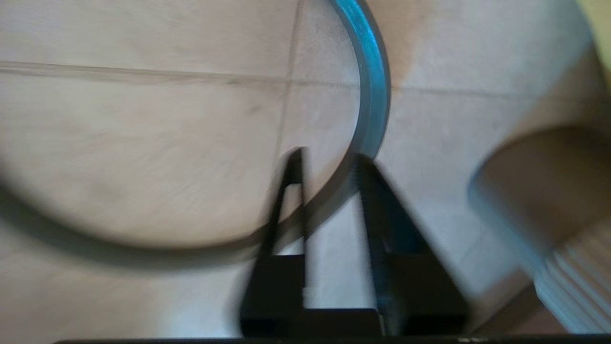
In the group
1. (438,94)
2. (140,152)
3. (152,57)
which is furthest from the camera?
(438,94)

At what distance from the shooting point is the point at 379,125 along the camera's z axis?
217 millimetres

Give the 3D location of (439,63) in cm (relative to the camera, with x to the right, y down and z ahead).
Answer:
(9.0, -7.3, 20.6)

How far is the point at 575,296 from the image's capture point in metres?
0.23

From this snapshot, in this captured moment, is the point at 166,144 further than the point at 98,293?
No

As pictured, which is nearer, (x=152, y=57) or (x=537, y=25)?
(x=152, y=57)

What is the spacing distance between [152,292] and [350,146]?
221 millimetres

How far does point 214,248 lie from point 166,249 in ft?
0.12

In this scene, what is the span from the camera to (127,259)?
0.24 m

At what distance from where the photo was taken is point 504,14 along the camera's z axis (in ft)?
0.64

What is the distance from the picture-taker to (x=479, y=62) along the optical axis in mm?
215

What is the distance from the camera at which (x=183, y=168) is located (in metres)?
0.20

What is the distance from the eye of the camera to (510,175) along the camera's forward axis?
0.27 meters

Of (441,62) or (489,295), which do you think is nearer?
(441,62)

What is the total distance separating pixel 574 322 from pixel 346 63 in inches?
10.12

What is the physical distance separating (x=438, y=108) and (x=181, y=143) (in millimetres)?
184

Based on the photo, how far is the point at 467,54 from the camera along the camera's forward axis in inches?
8.18

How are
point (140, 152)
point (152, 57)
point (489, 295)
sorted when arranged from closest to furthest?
point (152, 57), point (140, 152), point (489, 295)

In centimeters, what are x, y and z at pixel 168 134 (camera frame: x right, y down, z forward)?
(-8.3, -2.3, 18.6)

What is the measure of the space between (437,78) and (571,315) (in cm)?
20.7

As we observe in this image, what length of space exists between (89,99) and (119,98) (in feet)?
0.05

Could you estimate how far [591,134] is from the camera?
27.5 cm

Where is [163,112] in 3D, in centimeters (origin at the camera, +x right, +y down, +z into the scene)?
(-8.2, -3.4, 17.7)
